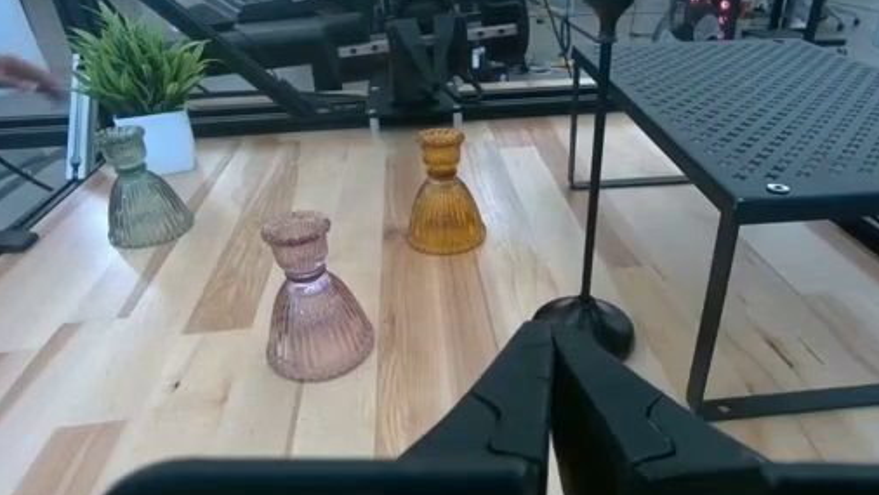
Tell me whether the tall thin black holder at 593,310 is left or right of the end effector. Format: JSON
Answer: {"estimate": "right"}
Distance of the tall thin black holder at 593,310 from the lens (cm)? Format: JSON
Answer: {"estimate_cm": 35.9}
